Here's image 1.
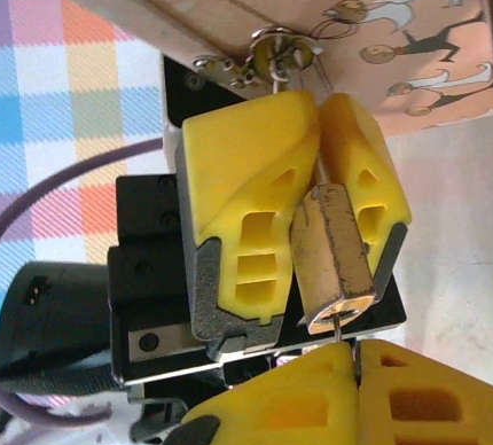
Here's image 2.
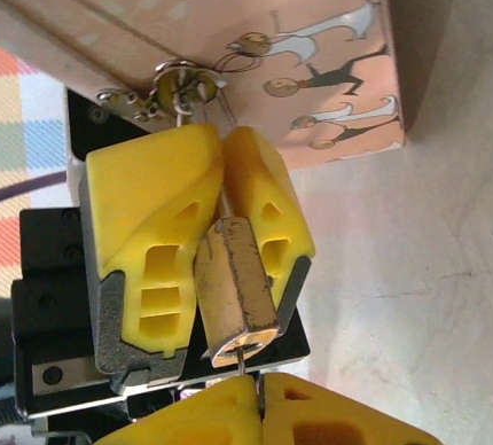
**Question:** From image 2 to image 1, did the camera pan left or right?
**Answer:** left

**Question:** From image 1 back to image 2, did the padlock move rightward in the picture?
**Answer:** no

